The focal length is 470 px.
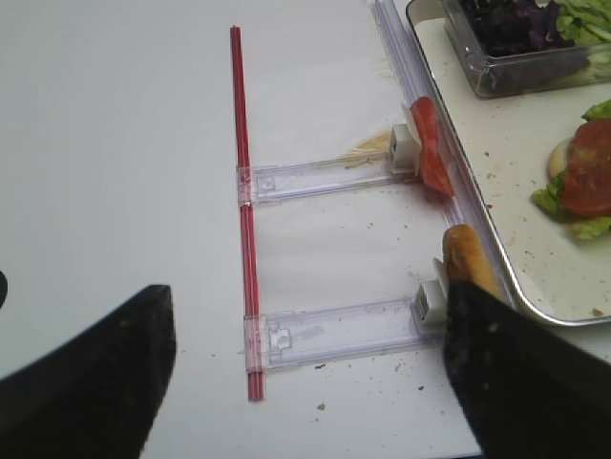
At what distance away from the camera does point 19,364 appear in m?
0.338

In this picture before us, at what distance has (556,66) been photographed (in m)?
0.415

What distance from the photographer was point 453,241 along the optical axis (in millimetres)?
280

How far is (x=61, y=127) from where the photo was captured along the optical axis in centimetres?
46.4

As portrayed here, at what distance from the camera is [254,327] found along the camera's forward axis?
339 mm

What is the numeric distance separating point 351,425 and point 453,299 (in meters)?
0.222

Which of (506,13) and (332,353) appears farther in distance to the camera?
(506,13)

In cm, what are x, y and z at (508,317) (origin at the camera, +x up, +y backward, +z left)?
(-2.2, -9.5, -4.1)

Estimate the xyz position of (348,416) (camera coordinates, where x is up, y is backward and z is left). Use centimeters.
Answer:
(-13.4, -30.3, -2.7)

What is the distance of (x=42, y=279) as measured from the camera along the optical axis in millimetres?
374

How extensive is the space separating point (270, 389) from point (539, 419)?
262 mm

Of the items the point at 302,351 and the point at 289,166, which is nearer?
the point at 302,351

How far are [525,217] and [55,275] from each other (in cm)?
37.4

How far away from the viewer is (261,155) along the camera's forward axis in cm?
42.7

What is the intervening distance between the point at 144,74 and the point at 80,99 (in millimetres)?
69

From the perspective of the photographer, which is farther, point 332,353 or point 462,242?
point 332,353

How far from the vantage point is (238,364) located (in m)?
0.326
